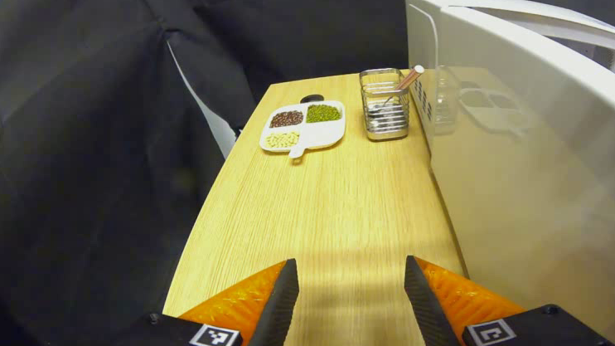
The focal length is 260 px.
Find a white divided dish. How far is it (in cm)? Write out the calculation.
Position in the image: (322, 134)
Endpoints: (261, 135), (345, 125)
Span in pixels = √((345 - 261)² + (135 - 125)²) = 85 px
Real span ≈ 15.9 cm
Distance from the camera = focal length · real span / span in pixels = 260 · 15.9 / 85 = 48.6 cm
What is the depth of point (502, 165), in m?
0.15
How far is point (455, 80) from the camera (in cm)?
21.7
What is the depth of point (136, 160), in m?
0.55
